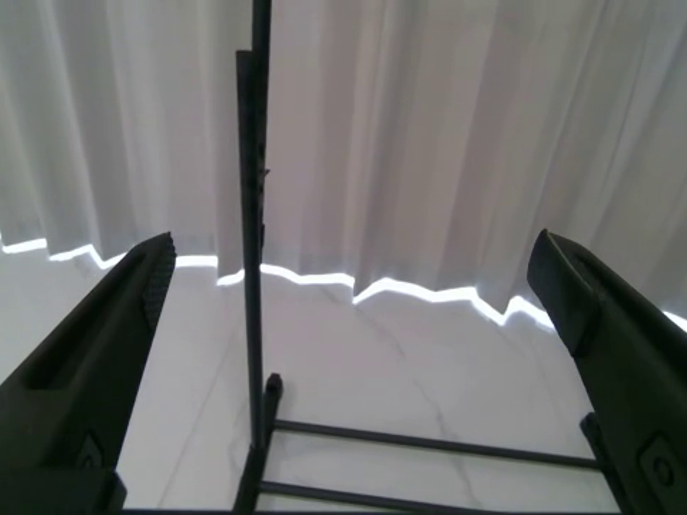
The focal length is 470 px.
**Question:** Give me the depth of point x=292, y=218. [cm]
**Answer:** approx. 135.1 cm

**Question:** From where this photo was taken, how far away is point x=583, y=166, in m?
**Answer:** approx. 1.208 m

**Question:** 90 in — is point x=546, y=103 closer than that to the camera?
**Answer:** yes

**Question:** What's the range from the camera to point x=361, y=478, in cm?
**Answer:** approx. 90.6 cm

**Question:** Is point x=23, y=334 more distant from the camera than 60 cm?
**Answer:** yes

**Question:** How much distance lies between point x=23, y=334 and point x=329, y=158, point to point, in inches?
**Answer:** approx. 35.8 in

